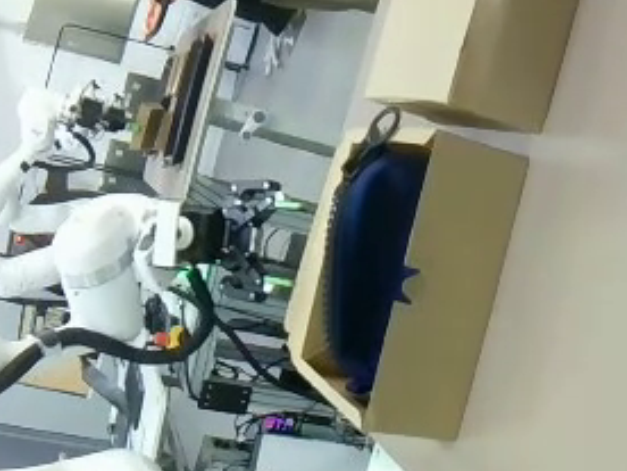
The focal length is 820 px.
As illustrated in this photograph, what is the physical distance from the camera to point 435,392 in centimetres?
63.0

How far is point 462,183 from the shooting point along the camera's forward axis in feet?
2.002

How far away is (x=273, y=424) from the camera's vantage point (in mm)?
2734

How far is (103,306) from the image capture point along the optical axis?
3.385ft

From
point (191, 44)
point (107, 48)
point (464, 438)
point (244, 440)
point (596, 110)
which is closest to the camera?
point (596, 110)

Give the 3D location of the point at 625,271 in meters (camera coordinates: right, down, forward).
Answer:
(0.196, 0.021, 0.491)

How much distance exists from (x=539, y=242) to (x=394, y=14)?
0.265 meters

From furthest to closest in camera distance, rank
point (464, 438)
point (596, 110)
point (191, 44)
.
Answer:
point (191, 44) > point (464, 438) > point (596, 110)

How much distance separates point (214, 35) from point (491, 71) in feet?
5.375

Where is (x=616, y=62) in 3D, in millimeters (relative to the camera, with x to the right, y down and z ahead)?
(210, -126, 544)

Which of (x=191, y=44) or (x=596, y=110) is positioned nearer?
(x=596, y=110)

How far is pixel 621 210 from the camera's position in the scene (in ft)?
1.667

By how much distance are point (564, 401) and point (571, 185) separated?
0.156m

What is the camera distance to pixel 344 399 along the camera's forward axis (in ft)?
2.273

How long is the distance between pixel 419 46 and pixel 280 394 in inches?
88.21

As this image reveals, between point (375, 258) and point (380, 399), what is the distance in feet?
0.421

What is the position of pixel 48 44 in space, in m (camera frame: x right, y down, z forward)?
(-1.689, -1.213, 4.955)

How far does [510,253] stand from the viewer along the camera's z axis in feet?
2.051

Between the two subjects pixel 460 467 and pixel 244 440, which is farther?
pixel 244 440

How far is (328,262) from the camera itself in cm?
73.0

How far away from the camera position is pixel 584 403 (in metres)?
0.501

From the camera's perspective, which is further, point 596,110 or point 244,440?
point 244,440

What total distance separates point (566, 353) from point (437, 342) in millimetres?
119
